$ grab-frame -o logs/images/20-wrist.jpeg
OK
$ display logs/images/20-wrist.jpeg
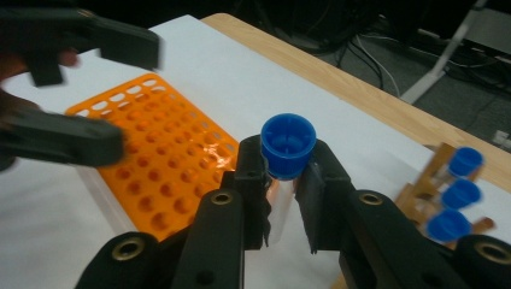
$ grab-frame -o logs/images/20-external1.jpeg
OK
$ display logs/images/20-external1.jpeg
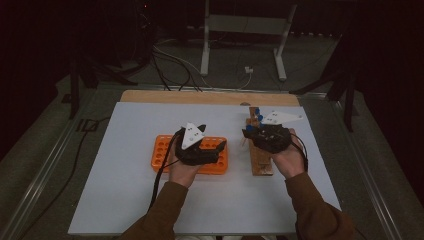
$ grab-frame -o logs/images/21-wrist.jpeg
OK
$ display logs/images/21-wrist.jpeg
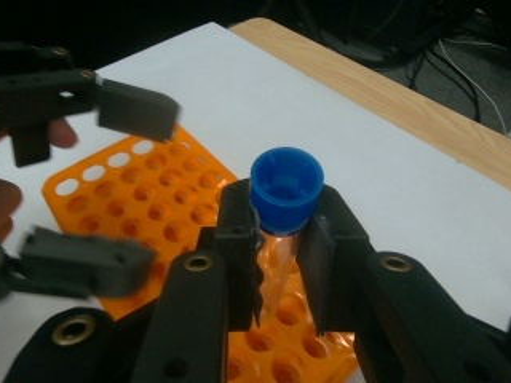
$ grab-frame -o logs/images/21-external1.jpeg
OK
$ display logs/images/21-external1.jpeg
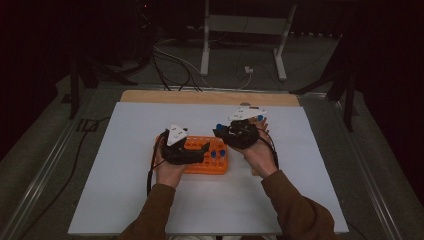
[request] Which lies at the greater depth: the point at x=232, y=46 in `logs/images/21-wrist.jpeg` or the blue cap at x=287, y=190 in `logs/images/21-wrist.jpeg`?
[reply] The point at x=232, y=46 in `logs/images/21-wrist.jpeg`.
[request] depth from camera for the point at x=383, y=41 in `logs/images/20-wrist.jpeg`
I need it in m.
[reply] 1.763 m.
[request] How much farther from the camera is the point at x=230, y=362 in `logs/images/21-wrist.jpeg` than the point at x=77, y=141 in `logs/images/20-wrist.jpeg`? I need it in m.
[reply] 0.083 m.
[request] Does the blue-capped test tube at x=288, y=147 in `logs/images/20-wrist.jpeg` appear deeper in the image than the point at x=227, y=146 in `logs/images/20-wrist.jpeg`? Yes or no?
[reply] No.
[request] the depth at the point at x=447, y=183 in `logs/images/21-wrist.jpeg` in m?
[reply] 0.324 m.
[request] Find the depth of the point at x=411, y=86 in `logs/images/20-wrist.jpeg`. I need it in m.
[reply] 1.457 m.
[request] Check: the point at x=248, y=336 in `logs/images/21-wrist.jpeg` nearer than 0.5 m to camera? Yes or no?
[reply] Yes.
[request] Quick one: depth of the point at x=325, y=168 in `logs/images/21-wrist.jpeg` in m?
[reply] 0.338 m.
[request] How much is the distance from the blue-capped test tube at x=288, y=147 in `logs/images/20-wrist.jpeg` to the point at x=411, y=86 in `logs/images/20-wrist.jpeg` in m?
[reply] 1.661 m.
